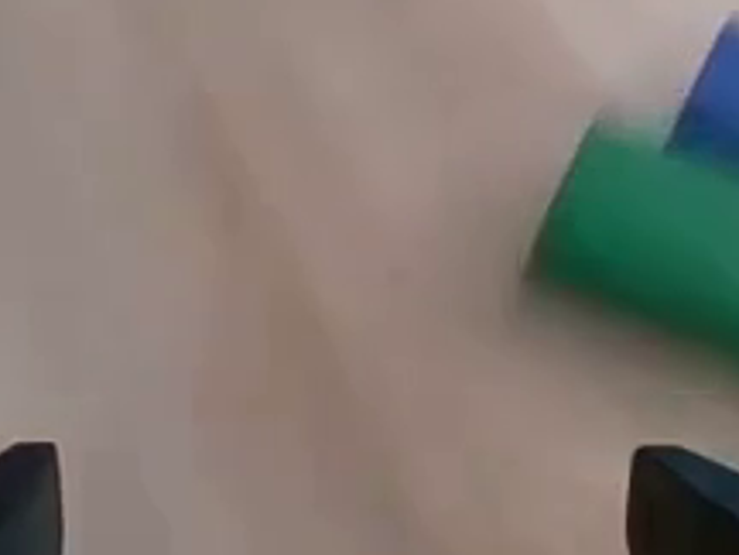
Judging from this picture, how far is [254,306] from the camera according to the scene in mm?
160

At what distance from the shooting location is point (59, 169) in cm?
17.0

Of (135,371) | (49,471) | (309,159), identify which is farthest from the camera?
(309,159)

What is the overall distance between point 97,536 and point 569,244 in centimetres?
7.5

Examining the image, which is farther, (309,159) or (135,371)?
(309,159)

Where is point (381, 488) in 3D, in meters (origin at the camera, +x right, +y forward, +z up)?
(0.001, 0.147, -0.028)

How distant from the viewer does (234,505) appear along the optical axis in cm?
14.3

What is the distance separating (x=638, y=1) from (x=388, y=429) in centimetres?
9.7

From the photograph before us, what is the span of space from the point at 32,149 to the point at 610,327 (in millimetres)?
93

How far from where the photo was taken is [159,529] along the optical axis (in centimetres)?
14.0

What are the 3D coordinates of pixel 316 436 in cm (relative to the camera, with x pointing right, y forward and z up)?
(-0.8, 15.0, -2.2)

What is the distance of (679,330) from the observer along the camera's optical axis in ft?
0.530

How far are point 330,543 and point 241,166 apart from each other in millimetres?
63

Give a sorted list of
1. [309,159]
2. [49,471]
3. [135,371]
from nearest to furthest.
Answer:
[49,471]
[135,371]
[309,159]

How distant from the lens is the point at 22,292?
158mm

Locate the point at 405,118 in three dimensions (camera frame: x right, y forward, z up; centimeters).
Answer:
(0.5, 18.2, 2.6)

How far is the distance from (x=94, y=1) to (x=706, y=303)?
113mm

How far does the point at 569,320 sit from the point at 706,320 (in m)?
0.019

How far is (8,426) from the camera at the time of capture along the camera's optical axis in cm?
14.6

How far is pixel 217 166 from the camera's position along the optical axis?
174mm

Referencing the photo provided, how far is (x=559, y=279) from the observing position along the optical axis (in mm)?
164

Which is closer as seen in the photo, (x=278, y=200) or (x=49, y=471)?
(x=49, y=471)
